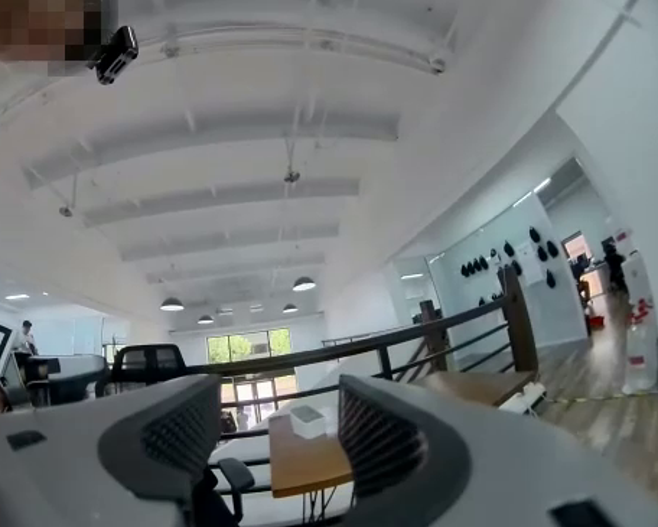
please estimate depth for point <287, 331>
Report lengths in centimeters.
roughly 728.9cm
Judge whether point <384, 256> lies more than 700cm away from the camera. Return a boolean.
false
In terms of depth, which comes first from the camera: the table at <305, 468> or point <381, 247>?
the table at <305, 468>
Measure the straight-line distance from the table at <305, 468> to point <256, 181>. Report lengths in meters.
roughly 3.826m
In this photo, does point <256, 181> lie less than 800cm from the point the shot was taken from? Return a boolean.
true
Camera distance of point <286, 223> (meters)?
roughly 4.875m
